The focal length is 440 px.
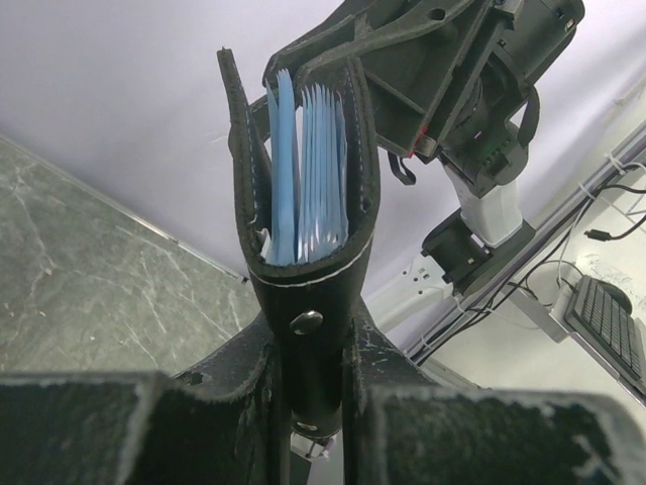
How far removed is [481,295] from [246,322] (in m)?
0.427

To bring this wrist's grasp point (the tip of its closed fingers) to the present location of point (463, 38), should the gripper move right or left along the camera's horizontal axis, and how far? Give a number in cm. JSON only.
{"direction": "right", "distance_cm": 6.8}

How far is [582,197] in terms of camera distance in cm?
68.4

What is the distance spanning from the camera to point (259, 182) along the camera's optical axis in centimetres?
9.0

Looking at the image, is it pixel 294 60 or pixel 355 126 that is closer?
pixel 355 126

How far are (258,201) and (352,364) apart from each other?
0.121 feet

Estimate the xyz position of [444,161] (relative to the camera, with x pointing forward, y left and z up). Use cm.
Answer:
(40.0, -11.3, 7.5)

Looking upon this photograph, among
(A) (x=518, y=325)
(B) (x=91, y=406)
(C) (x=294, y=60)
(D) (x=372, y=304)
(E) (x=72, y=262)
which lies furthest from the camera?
(A) (x=518, y=325)

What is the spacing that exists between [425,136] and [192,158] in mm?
637

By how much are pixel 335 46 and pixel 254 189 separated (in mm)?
126

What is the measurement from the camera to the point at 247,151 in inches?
3.55

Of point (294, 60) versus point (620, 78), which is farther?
point (620, 78)

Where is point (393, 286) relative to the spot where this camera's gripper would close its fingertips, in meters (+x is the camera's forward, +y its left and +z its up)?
(0.424, -0.093, -0.040)

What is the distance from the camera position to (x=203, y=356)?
65.6cm

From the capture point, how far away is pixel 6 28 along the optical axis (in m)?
0.729

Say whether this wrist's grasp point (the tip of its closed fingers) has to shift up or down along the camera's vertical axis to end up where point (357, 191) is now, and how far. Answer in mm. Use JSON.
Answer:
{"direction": "up", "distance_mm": 28}

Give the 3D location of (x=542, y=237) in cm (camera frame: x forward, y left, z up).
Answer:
(72.8, -37.7, 0.8)

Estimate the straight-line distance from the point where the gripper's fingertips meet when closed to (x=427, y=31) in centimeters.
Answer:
12.9

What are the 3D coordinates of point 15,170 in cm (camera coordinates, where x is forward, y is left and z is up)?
(72.5, 49.9, 11.7)

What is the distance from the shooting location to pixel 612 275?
97.2 cm

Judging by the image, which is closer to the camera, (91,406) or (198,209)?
(91,406)

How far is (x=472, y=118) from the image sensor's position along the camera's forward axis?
30.4cm

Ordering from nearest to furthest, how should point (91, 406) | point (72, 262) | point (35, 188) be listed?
1. point (91, 406)
2. point (72, 262)
3. point (35, 188)

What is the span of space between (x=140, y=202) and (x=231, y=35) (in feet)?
1.182

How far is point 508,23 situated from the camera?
22.0 cm

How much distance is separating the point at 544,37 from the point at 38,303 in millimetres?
631

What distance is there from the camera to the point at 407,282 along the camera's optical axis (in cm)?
56.8
